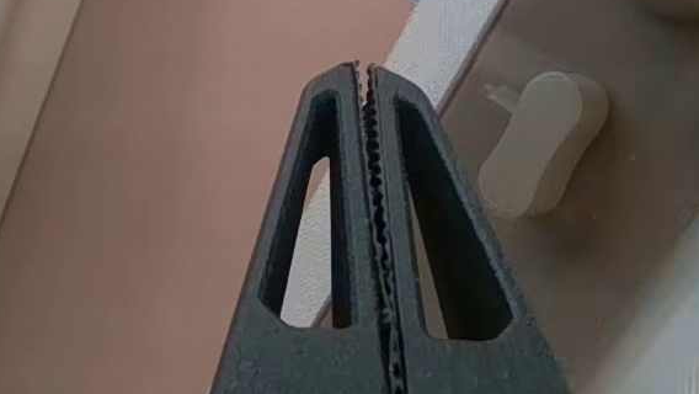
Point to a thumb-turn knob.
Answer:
[543,143]

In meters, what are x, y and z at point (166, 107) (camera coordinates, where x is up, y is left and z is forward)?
(0.054, 0.111, 0.470)

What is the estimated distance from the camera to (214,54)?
438mm

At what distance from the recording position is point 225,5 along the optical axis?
0.430m

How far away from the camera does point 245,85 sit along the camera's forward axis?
16.44 inches

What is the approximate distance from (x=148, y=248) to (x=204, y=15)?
0.483ft

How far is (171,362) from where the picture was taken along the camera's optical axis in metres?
0.465

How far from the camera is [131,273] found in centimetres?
49.8

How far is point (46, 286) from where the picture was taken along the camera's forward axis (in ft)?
1.912

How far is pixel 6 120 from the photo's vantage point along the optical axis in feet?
1.882

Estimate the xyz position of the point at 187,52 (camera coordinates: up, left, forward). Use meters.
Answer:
(0.085, 0.096, 0.456)

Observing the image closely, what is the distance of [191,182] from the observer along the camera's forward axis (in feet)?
1.486
